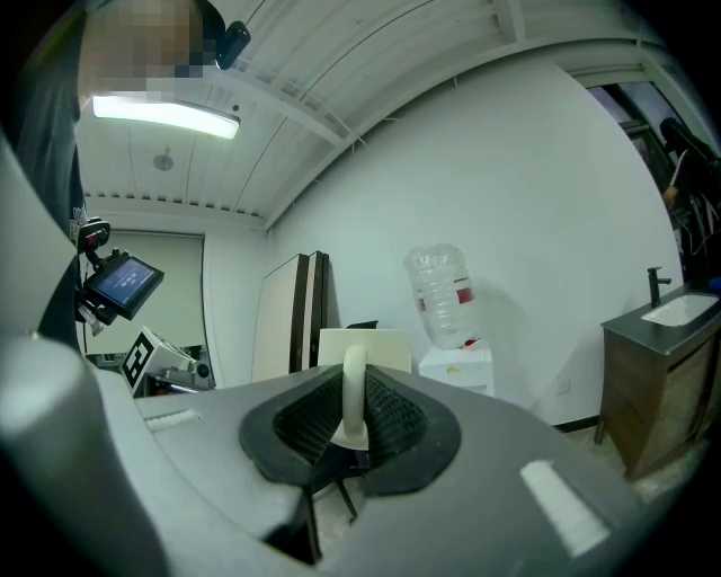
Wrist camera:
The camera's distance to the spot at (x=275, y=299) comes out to 159 centimetres.
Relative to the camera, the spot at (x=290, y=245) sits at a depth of 213 centimetres.
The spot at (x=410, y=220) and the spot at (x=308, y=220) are 127 centimetres apart.
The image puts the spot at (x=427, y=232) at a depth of 106 centimetres.
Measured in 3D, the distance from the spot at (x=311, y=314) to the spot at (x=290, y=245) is 121 centimetres.
